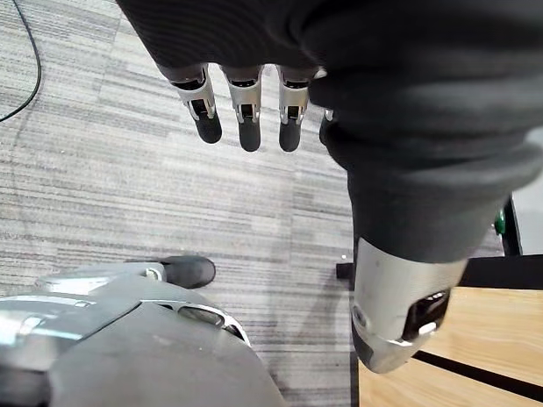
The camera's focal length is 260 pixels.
In this image, is the surface at column 79, row 388 over 7 centimeters away from the camera? Answer: Yes
Please determine whether the surface at column 13, row 155 is closer to the camera than the surface at column 446, row 276. Answer: No
I wonder if the surface at column 146, row 374 is further away from the camera than the surface at column 115, row 60. Answer: No
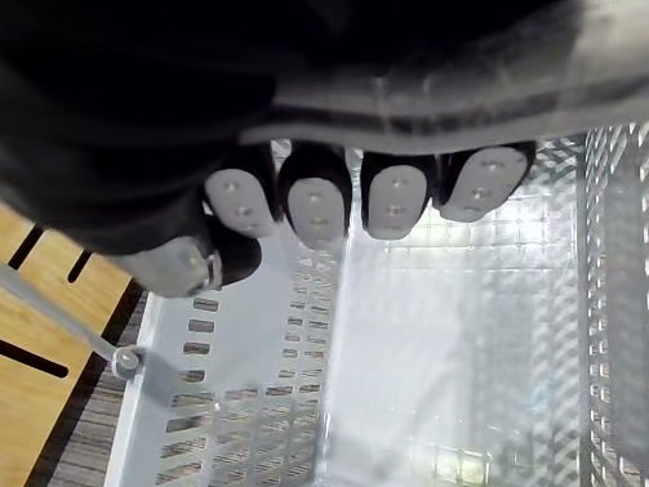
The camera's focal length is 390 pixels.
In this image, is the surface at column 518, row 246 over 64 centimeters away from the camera? Answer: No
Please determine whether the surface at column 538, row 405 is closer to the camera than the surface at column 407, row 269. Answer: Yes
I wonder if the surface at column 527, row 416 is further away from the camera than the surface at column 336, row 268. Answer: No
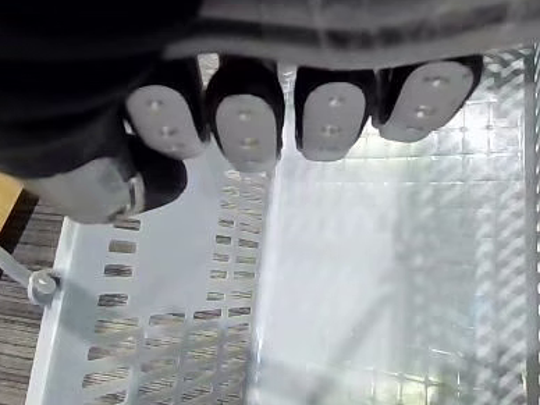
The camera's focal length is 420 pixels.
In this image, is the surface at column 180, row 326 over 10 centimeters away from the camera? Answer: Yes
Please determine whether the surface at column 297, row 391 is closer to the camera than the surface at column 38, row 157. Answer: No
I wonder if the surface at column 159, row 178 is further away from the camera than the surface at column 532, row 276. Answer: No
